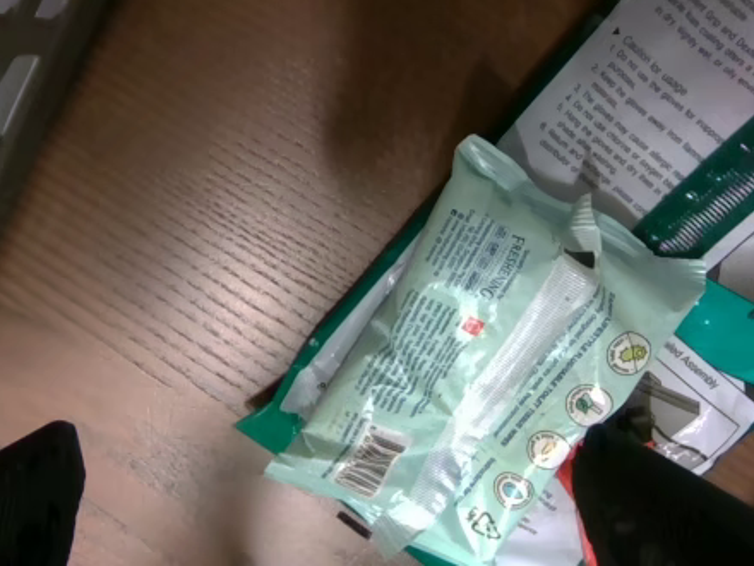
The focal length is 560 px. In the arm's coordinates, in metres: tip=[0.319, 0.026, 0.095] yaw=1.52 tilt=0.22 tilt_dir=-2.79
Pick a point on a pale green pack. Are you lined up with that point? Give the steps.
Pale green pack: at (533, 307)
Going straight down, the gripper lands at: (346, 279)
Error right in the picture ~ 0.055 m
Error up in the picture ~ 0.004 m
Picture right, in the arm's axes = (cos(yaw), sin(yaw)) = (cos(1.52), sin(1.52)) = (0.051, 0.999)
Picture up, in the arm's axes = (-sin(yaw), cos(yaw)) = (-0.999, 0.051)
Move = error right * picture right + error up * picture up = 0.055 * (0.051, 0.999) + 0.004 * (-0.999, 0.051) = (-0.001, 0.055) m
Target = tip + move = (0.319, 0.026) + (-0.001, 0.055) = (0.318, 0.081) m
Length of the move = sqrt((-0.001)**2 + 0.055**2) = 0.055 m
Lined up (within 0.02 m)? 0.055 >= 0.02, so no
